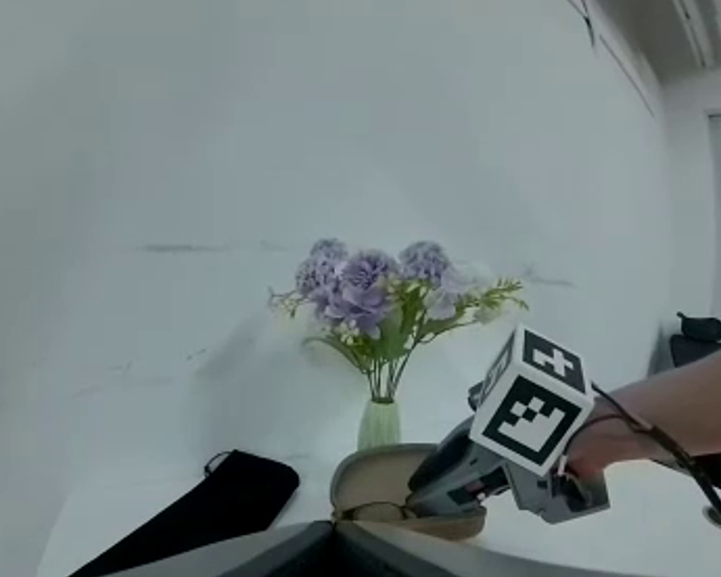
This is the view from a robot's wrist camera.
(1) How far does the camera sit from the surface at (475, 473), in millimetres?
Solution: approximately 224 millimetres
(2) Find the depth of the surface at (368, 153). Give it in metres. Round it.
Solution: approximately 0.48 metres
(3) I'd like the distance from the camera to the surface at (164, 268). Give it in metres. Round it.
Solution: approximately 0.34 metres
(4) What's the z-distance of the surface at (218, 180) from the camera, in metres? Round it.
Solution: approximately 0.37 metres
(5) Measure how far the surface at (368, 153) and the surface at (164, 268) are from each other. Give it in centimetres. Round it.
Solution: approximately 33 centimetres
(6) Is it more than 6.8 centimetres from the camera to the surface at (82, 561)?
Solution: yes
